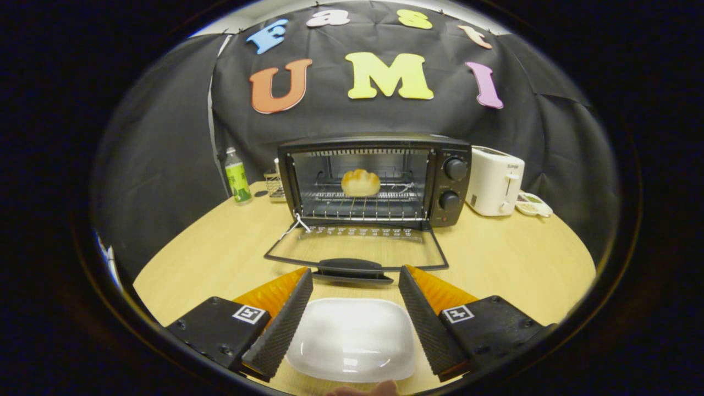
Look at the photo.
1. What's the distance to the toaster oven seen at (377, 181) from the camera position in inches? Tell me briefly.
The depth is 13.1 inches.
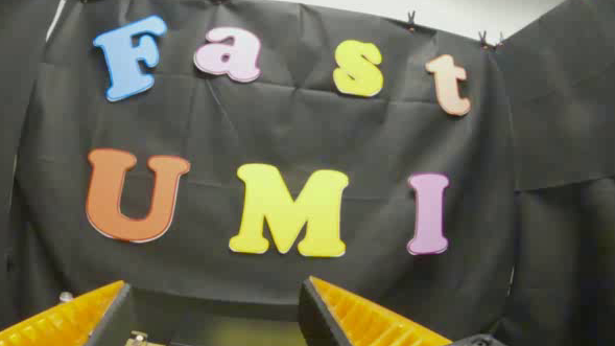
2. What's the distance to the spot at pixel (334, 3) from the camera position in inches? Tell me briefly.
The depth is 50.2 inches.
